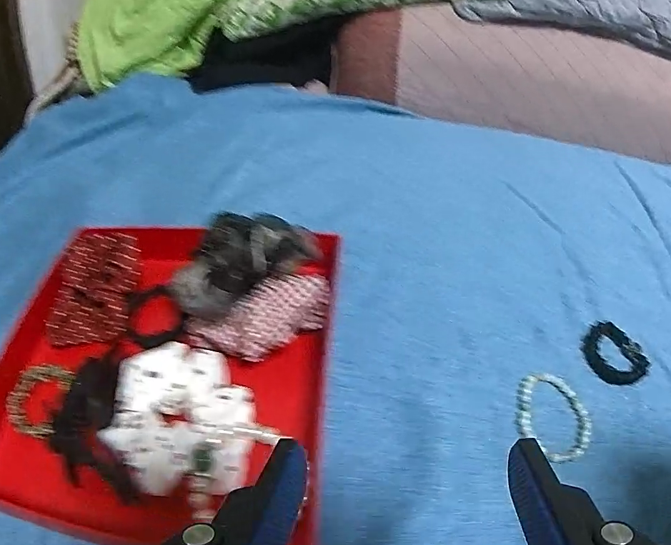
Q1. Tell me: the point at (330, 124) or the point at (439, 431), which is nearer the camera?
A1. The point at (439, 431).

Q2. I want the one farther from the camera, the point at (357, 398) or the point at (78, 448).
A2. The point at (357, 398).

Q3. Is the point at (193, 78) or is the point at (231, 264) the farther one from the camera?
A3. The point at (193, 78).

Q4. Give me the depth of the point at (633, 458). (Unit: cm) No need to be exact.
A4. 22cm.

